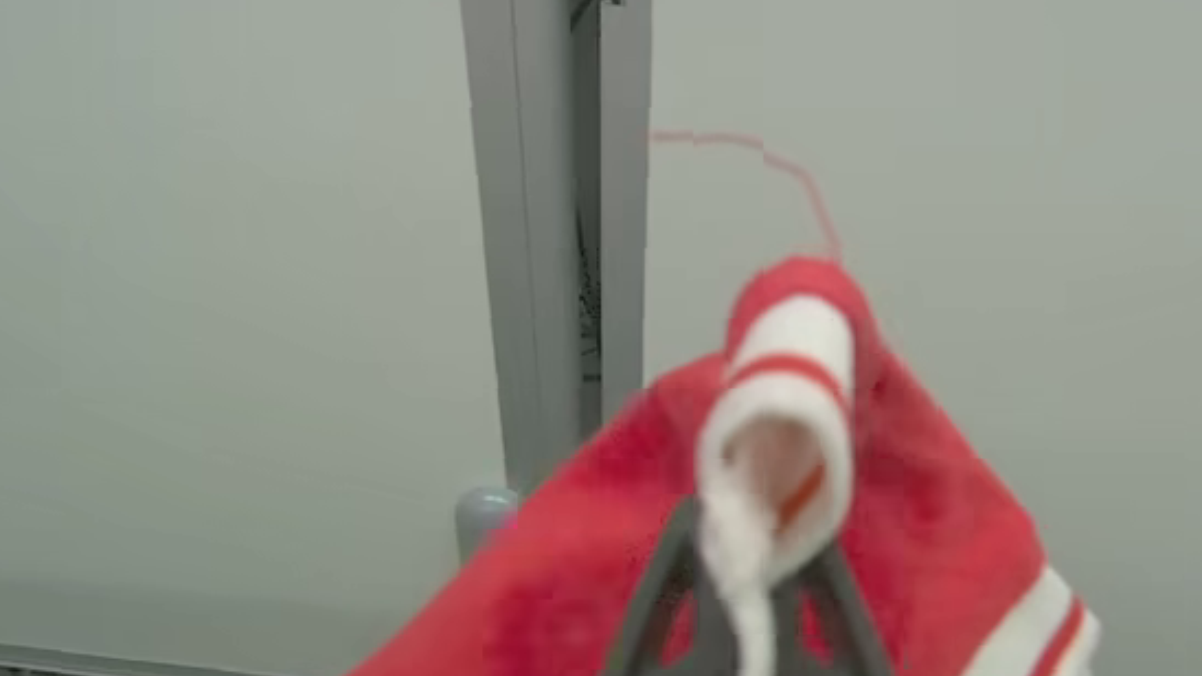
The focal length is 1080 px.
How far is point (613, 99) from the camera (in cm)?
37.7
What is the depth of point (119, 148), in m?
0.404
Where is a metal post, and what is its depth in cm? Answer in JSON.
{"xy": [545, 128], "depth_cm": 39.4}
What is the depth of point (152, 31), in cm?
37.6
